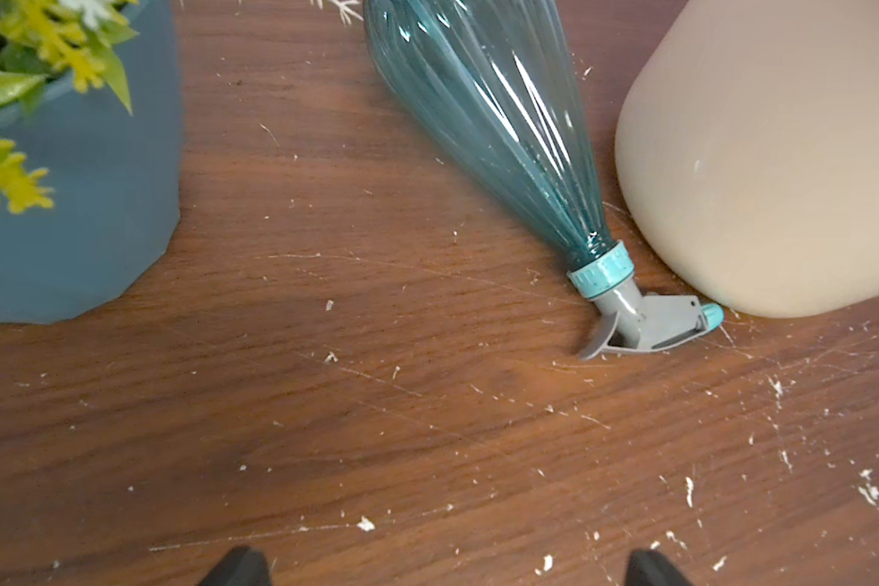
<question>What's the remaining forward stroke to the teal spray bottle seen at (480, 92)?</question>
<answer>18.3cm.</answer>
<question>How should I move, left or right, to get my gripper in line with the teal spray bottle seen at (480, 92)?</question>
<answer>Right.</answer>
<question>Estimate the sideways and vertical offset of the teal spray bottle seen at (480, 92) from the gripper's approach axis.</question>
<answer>Right 1.9cm / up 4.8cm.</answer>
